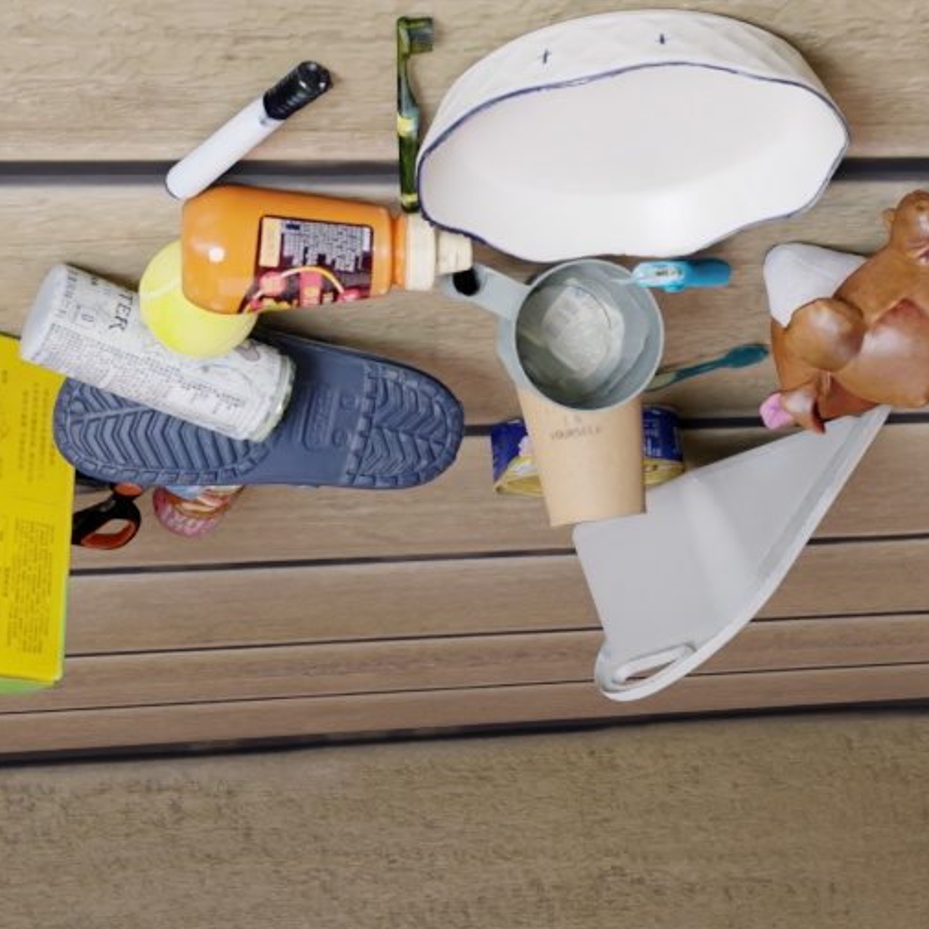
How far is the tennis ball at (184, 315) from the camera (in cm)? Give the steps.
Edge pixels: (148, 263), (234, 348)
Actual size across the view ~ 6.6 cm
Apparent size = sqrt((234 - 148)**2 + (348 - 263)**2) = 121 px
Focal length ~ 1690 px
Depth = focal length * actual size / apparent size = 1690 * 6.6 / 121 = 92.2 cm
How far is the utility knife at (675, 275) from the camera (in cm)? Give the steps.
Edge pixels: (630, 277), (731, 273)
Actual size across the view ~ 5.4 cm
Apparent size = sqrt((731 - 630)**2 + (277 - 273)**2) = 101 px
Depth = focal length * actual size / apparent size = 1690 * 5.4 / 101 = 90.4 cm
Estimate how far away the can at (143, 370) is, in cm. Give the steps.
Edge pixels: (30, 308), (285, 410)
Actual size across the view ~ 15.7 cm
Apparent size = sqrt((285 - 30)**2 + (410 - 308)**2) = 275 px
Depth = focal length * actual size / apparent size = 1690 * 15.7 / 275 = 96.5 cm
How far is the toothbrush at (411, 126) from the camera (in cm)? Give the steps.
Edge pixels: (415, 16), (410, 213)
Actual size across the view ~ 9.4 cm
Apparent size = sqrt((415 - 410)**2 + (213 - 16)**2) = 197 px
Depth = focal length * actual size / apparent size = 1690 * 9.4 / 197 = 80.6 cm
